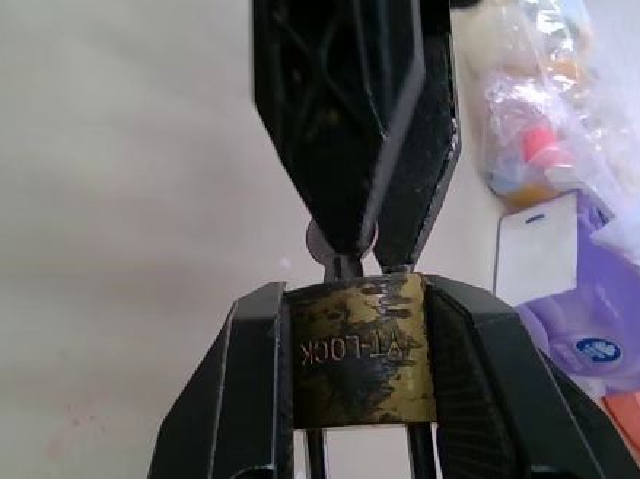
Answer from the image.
[INFO] distance camera to the brass padlock at column 362, row 353 (metres): 0.087
[INFO] distance camera to pixel column 586, row 24 (metres): 0.543
[INFO] distance camera to pixel column 280, row 26 (metres): 0.084
[INFO] distance camera to pixel column 379, row 363 (metres): 0.087
